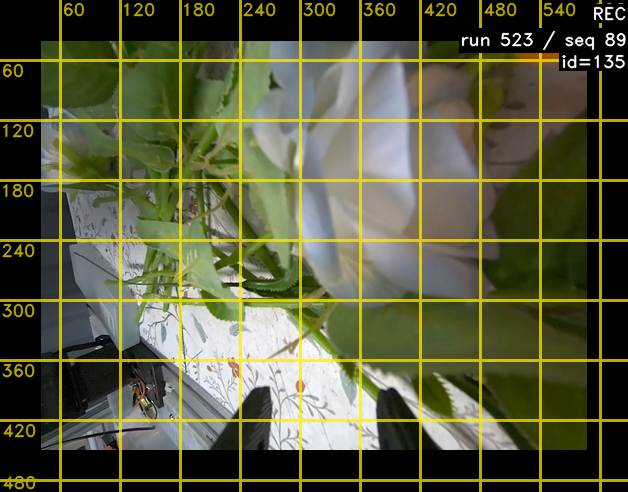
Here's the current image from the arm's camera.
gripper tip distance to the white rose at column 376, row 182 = 8 cm
